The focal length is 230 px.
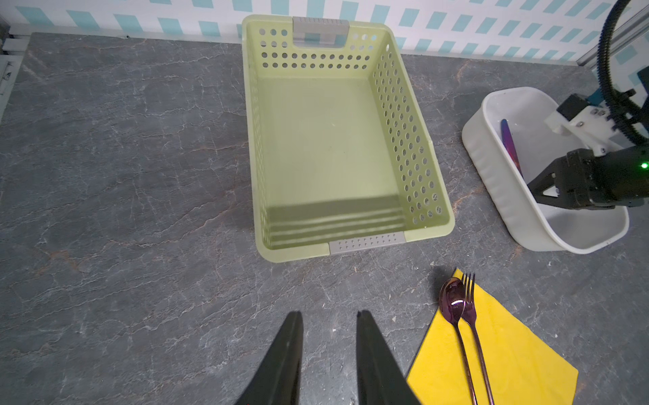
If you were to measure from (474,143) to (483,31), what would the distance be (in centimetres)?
29.3

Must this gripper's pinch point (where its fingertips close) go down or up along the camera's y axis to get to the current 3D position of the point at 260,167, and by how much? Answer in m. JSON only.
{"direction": "up", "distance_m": 0.082}

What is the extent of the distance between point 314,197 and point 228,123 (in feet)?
0.532

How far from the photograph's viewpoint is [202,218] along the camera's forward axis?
28.0cm

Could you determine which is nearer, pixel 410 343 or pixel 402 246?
pixel 410 343

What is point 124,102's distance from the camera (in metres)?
0.312

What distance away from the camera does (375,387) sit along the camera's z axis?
61 millimetres

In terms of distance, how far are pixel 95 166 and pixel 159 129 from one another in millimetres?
82

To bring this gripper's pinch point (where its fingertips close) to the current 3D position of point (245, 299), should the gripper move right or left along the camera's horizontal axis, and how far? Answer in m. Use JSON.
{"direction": "left", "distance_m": 0.095}

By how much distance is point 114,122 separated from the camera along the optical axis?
0.300 meters

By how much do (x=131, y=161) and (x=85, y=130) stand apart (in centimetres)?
7.2

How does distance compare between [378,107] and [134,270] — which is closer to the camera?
[134,270]

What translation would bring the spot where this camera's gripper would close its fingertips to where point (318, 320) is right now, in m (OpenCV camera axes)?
(-0.011, 0.087, 0.172)

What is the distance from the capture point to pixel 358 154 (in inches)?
13.69

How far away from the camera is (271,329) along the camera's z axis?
25.5 centimetres

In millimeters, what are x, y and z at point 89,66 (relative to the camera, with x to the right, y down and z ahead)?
(-339, -171, 320)

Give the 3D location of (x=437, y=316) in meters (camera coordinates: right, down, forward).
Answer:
(0.140, 0.145, 0.292)

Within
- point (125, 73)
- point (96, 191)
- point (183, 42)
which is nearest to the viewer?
point (96, 191)

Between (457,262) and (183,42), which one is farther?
(183,42)

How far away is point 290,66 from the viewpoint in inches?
13.97

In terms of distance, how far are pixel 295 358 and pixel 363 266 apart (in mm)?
231

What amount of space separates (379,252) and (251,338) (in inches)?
7.12

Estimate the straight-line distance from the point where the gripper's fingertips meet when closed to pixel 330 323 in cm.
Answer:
19.6

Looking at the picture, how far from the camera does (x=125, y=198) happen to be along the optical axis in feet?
0.893

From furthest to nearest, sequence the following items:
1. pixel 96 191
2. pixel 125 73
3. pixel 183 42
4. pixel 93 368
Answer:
pixel 183 42, pixel 125 73, pixel 96 191, pixel 93 368

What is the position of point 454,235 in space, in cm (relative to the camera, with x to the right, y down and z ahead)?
(18.6, 5.5, 33.7)

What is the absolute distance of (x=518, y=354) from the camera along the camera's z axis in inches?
11.58
